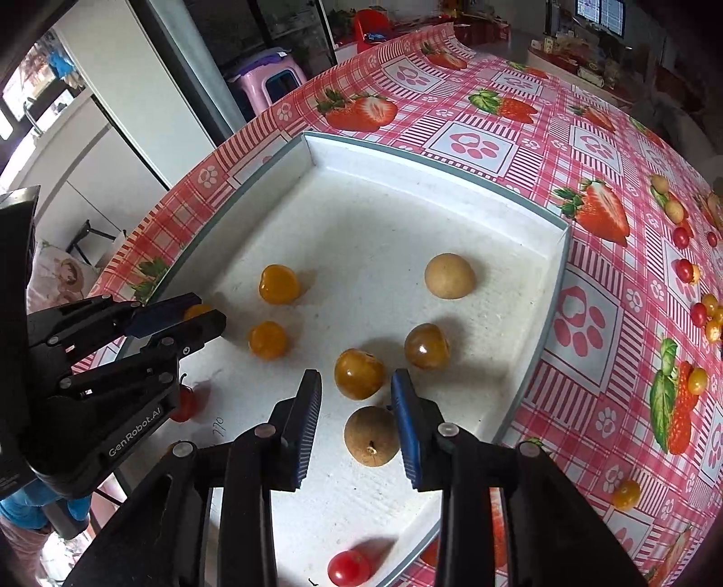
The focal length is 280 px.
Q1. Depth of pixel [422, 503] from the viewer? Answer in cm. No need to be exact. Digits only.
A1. 11

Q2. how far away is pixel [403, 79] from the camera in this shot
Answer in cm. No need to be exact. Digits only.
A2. 27

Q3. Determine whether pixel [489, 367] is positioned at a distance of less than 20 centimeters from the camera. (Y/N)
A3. Y.

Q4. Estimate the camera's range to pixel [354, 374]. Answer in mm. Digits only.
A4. 119

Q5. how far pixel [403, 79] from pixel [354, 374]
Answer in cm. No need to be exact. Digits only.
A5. 36

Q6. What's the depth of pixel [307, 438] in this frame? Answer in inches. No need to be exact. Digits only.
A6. 3

